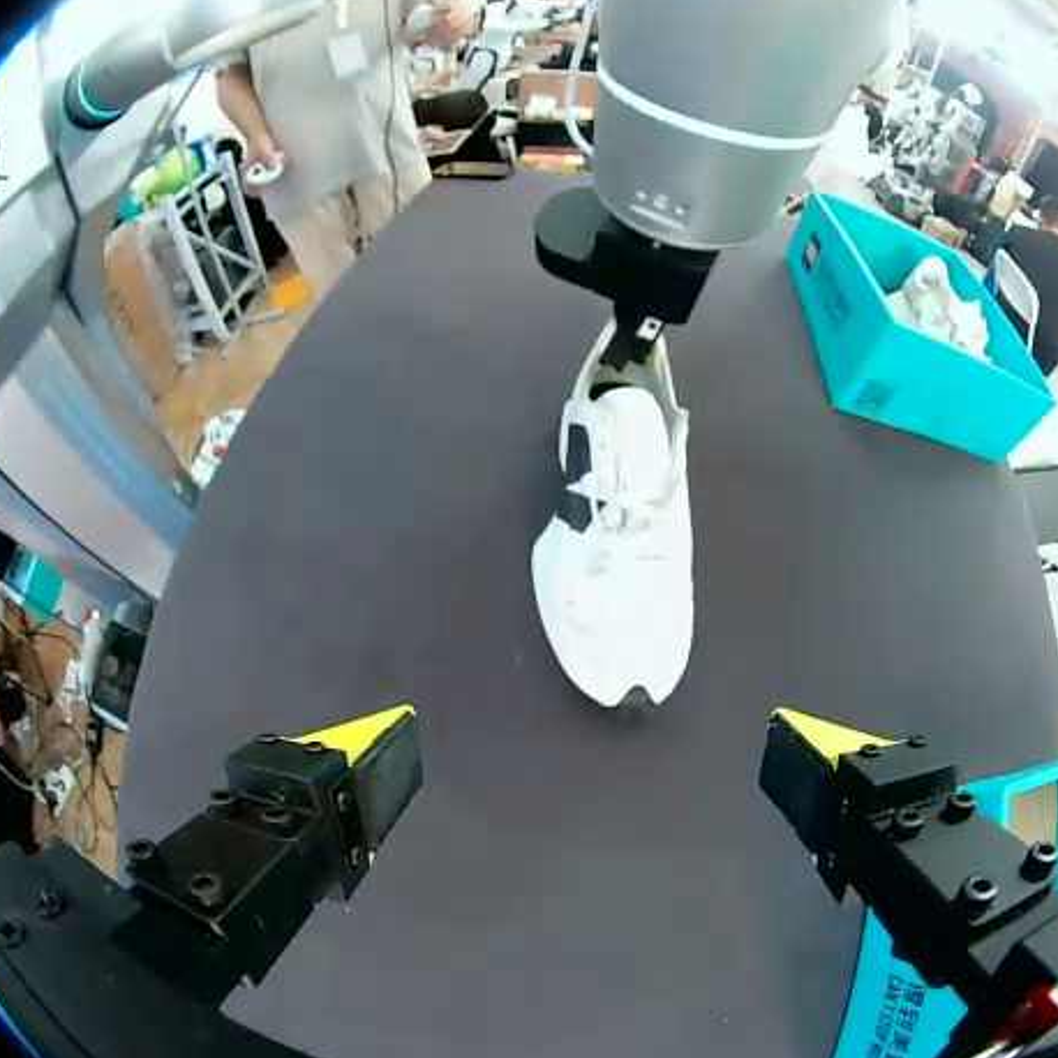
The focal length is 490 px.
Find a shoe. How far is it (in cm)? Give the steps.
Location: (615, 550)
Edges: (553, 518), (689, 518)
Size in pixels = 689 - 553 = 136 px
Real size ≈ 9.3 cm
Depth = focal length · real size / size in pixels = 490 · 9.3 / 136 = 33.5 cm
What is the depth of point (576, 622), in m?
0.300
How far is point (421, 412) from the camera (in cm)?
43.3
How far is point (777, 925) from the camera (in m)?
0.258
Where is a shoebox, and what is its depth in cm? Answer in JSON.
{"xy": [888, 375], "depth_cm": 43.0}
